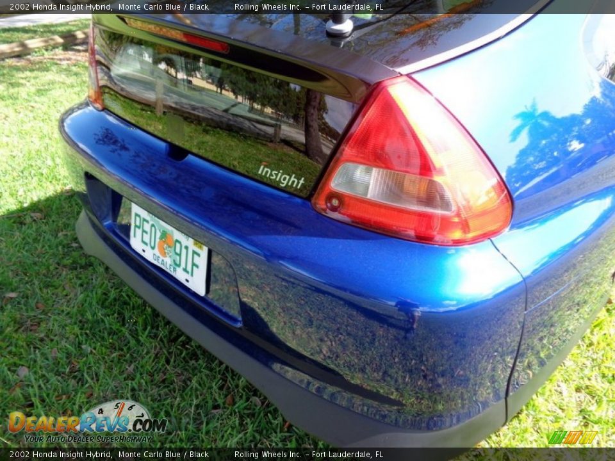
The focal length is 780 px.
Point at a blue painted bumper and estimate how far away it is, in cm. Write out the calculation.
Location: (319, 284)
Endpoints: (60, 127), (505, 383)
Span in pixels = √((505 - 60)² + (383 - 127)²) = 513 px
Actual span ≈ 125.4 cm
Distance from the camera = focal length · actual span / span in pixels = 780 · 125.4 / 513 = 190.7 cm
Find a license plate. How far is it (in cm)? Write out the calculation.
Location: (169, 249)
Endpoints: (131, 216), (206, 281)
Span in pixels = √((206 - 131)² + (281 - 216)²) = 99 px
Actual span ≈ 28.6 cm
Distance from the camera = focal length · actual span / span in pixels = 780 · 28.6 / 99 = 225.3 cm
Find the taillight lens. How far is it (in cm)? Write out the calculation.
Location: (414, 173)
Endpoints: (346, 138), (508, 221)
Span in pixels = √((508 - 346)² + (221 - 138)²) = 182 px
Actual span ≈ 42.8 cm
Distance from the camera = focal length · actual span / span in pixels = 780 · 42.8 / 182 = 183.4 cm
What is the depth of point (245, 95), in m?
2.019
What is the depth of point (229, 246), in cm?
199.6
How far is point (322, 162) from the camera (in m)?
1.919
